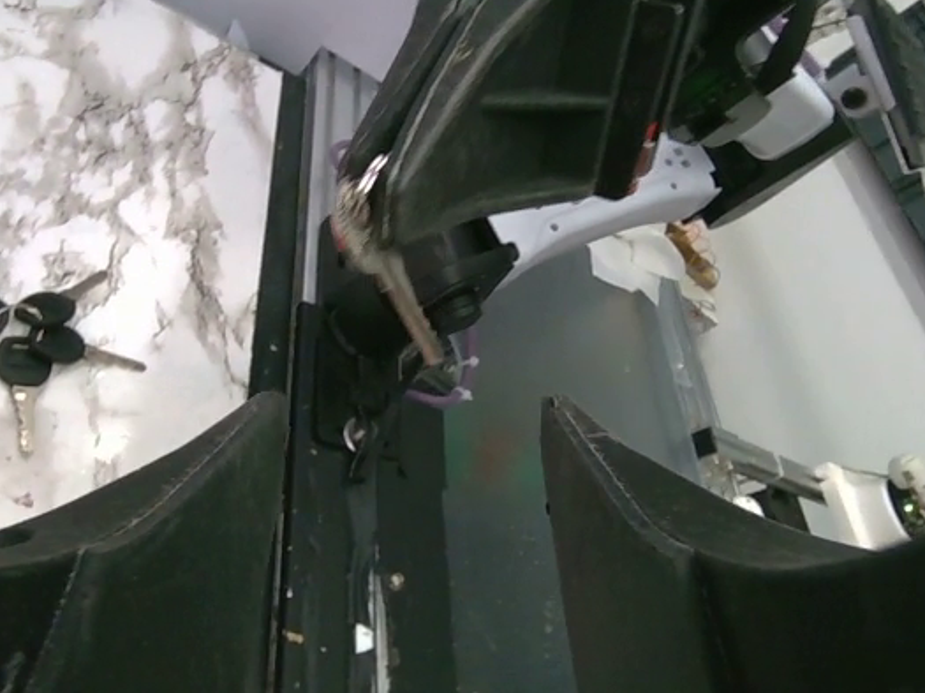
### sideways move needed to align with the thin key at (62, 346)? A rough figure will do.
Measured sideways from the fingers, the position of the thin key at (62, 346) is 197 mm to the left.

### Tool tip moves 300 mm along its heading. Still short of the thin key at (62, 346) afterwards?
no

